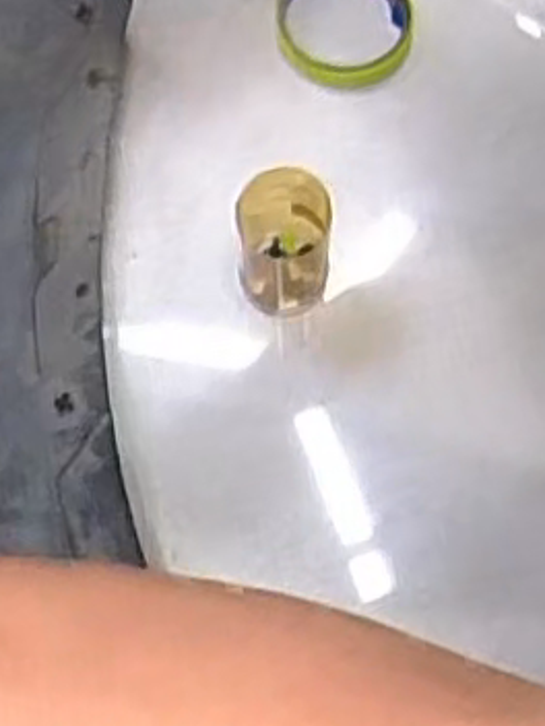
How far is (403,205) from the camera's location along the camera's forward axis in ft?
2.46

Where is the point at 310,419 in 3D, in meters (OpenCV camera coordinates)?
(0.021, 0.032, 0.719)

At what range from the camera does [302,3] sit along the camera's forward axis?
0.78 metres

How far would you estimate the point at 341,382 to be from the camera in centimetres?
72.5

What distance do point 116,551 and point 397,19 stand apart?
0.37 metres

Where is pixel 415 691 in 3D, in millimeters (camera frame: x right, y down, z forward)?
(34, 78, 307)

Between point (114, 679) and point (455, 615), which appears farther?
point (455, 615)

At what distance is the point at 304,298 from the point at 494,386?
120 mm

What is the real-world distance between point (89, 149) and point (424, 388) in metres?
0.24

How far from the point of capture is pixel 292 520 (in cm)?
70.2

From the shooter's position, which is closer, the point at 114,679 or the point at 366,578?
the point at 114,679

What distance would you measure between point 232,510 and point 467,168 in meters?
0.25

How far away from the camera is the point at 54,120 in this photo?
722 mm

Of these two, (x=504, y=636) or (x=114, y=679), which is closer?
(x=114, y=679)

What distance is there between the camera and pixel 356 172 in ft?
2.45

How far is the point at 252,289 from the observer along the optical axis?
2.405 feet

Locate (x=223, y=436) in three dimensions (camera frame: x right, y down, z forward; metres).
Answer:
(-0.028, 0.041, 0.716)

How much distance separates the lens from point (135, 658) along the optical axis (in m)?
0.30

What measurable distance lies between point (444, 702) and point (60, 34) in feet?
1.75

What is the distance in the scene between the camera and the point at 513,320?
29.07 inches

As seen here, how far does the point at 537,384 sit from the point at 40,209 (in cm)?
30.1
